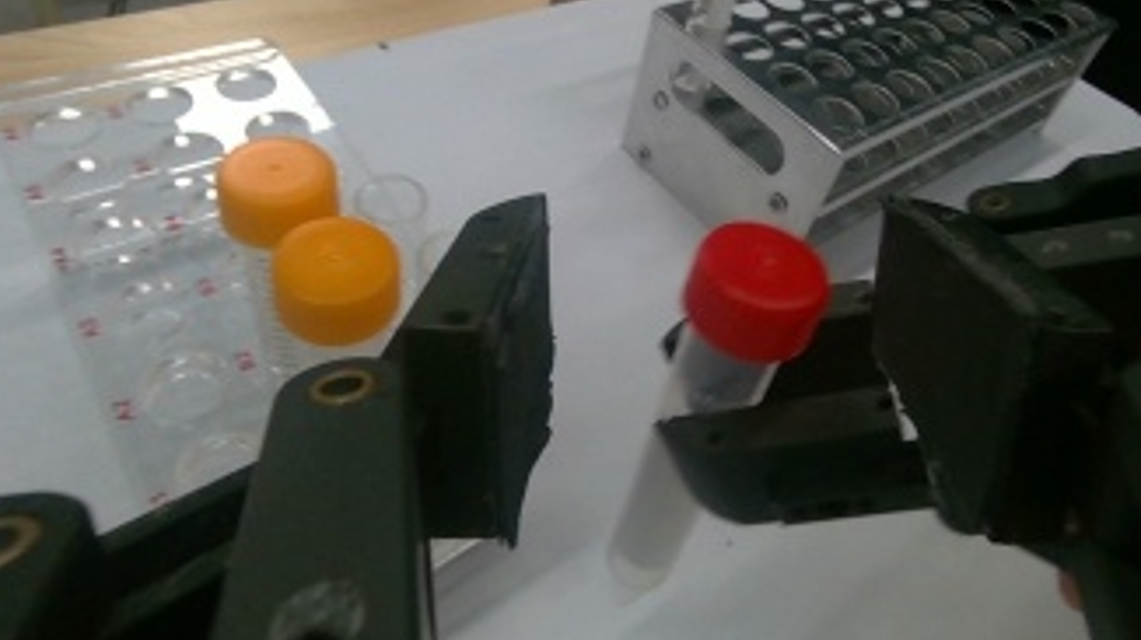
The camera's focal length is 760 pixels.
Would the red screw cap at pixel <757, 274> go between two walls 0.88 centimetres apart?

Nope.

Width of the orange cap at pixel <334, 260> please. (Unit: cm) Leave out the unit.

1.9

